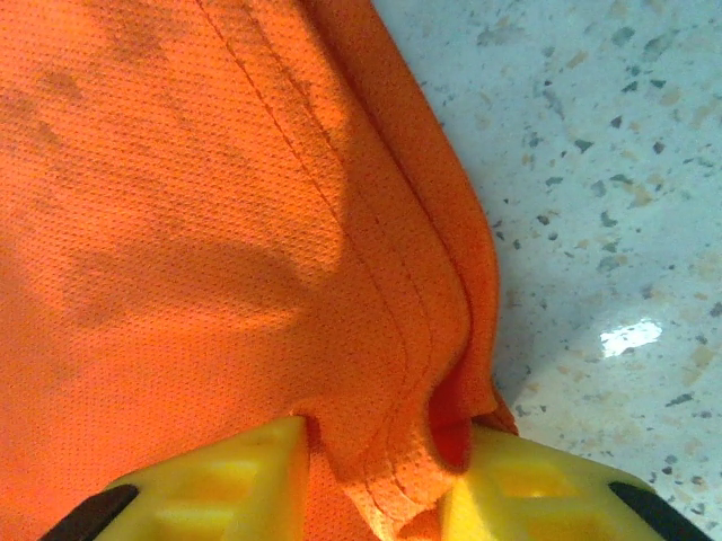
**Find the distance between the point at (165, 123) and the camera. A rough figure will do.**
0.09 m.

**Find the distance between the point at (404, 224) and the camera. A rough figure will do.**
0.08 m.

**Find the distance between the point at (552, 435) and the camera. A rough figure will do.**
0.09 m.

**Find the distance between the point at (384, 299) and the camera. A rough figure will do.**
0.09 m.

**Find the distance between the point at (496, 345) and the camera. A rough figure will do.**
0.09 m.

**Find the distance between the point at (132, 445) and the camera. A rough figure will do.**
0.11 m.

